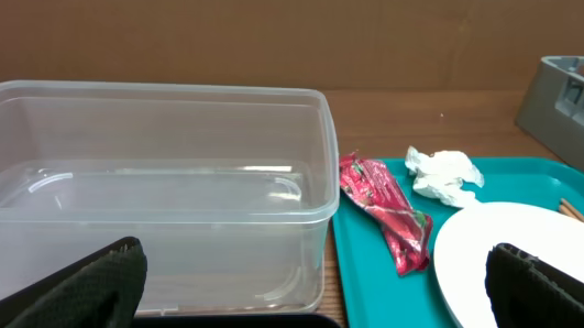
is the teal tray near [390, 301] left of the jaws
no

is the small white tissue near [444, 168] left of the jaws
no

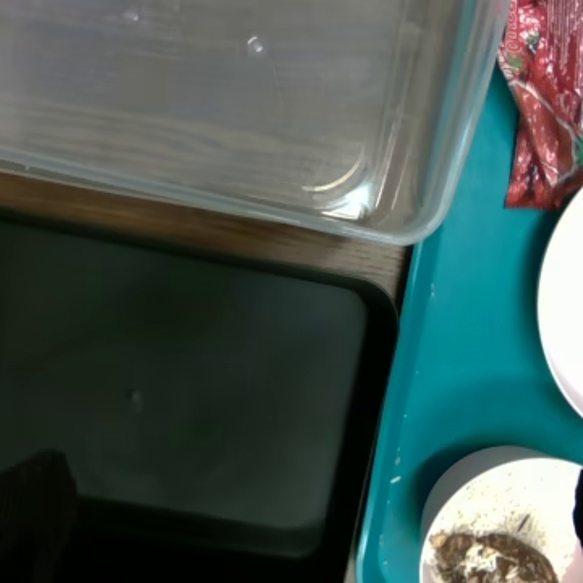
is the teal tray near [475, 399] left of the jaws
no

is the black tray near [183, 363] left of the jaws
yes

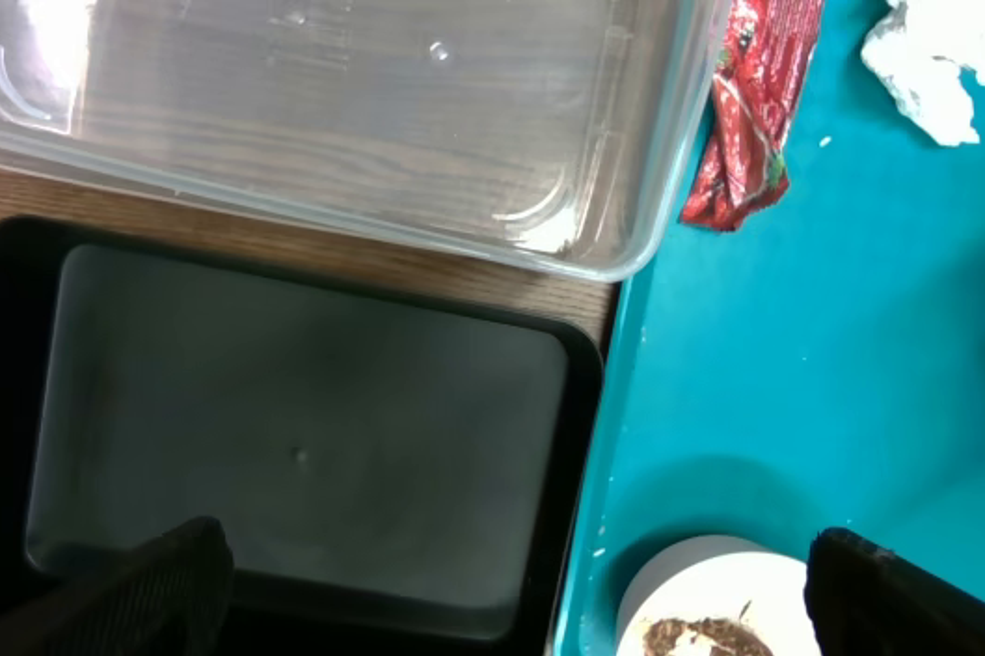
is the small white tissue left of the jaws
no

is the teal tray near [857, 341] left of the jaws
no

